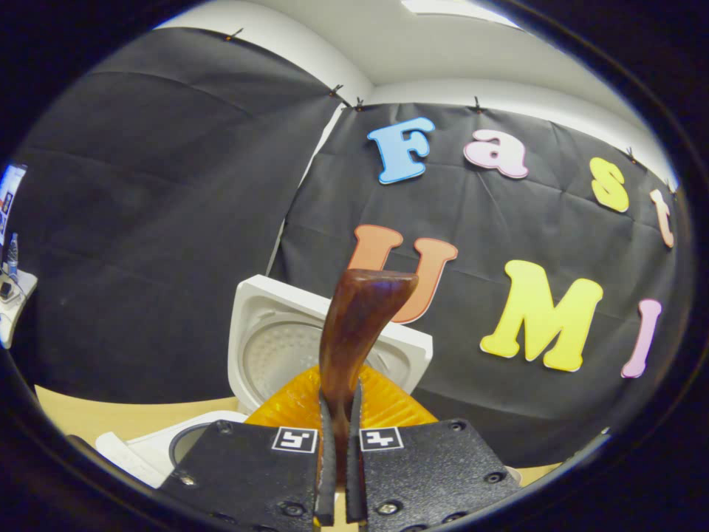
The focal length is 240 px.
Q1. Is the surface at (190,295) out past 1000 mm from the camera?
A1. no

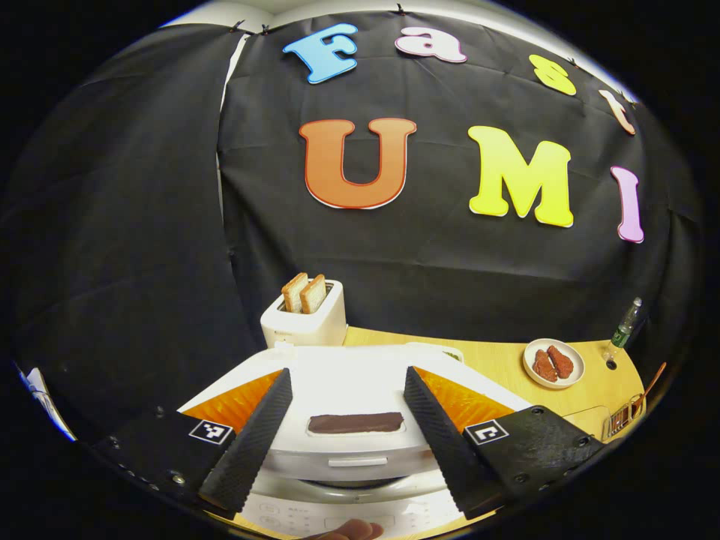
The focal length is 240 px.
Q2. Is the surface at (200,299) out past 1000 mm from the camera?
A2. no

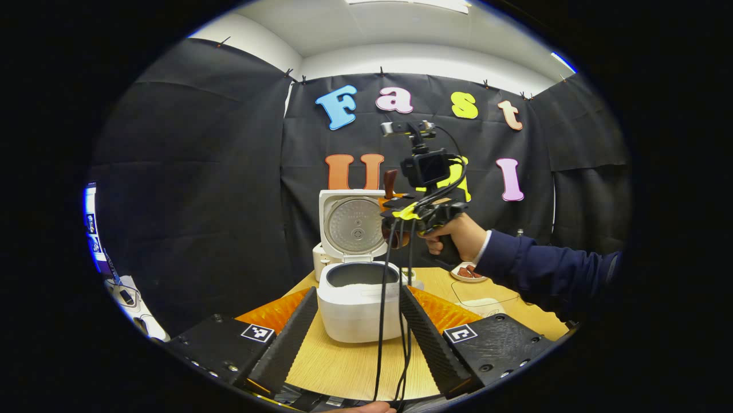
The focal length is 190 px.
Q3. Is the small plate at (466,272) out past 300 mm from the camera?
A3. yes

